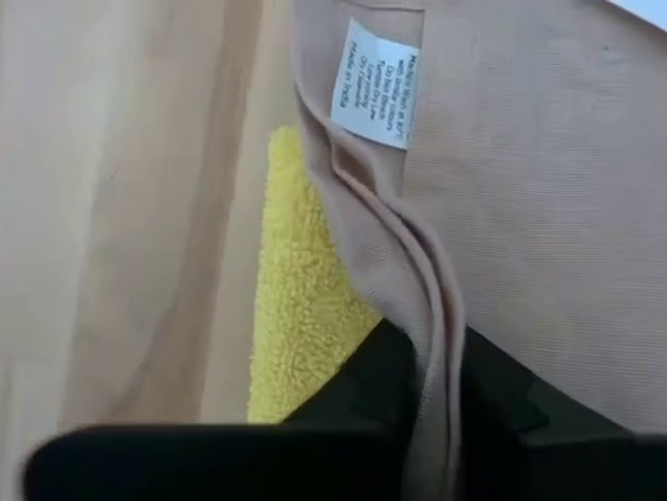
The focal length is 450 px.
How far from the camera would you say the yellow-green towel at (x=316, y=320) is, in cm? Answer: 10.7 centimeters or so.
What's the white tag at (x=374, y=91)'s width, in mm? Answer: It's about 19 millimeters across.
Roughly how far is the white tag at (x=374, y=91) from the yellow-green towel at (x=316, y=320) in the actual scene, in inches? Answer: Approximately 2.2 inches.
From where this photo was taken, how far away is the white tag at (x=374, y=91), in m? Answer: About 0.107 meters.
